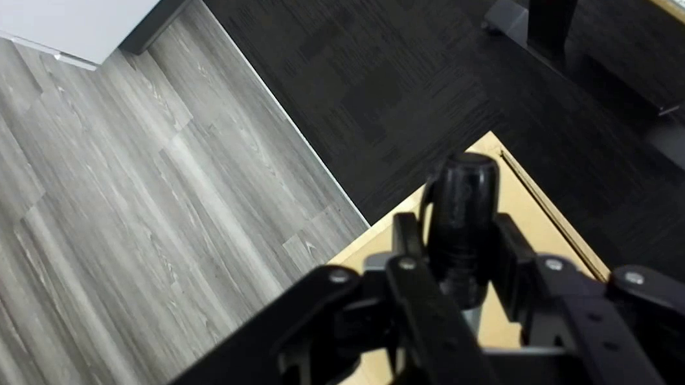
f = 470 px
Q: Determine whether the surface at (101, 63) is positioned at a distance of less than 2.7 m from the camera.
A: Yes
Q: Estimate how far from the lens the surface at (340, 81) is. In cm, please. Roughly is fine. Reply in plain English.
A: Seen from the camera, the surface at (340, 81) lies at a depth of 148 cm.
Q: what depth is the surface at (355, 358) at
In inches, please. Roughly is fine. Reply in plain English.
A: Looking through the camera, the surface at (355, 358) is about 5 in away.
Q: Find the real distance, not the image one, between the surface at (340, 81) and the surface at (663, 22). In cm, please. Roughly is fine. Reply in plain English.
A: Between the surface at (340, 81) and the surface at (663, 22), the distance is 89 cm.
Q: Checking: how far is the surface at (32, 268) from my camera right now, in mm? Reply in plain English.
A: The range from the camera to the surface at (32, 268) is 1913 mm.
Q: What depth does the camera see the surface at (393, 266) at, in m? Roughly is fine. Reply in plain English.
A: The surface at (393, 266) sits 0.13 m from the camera.
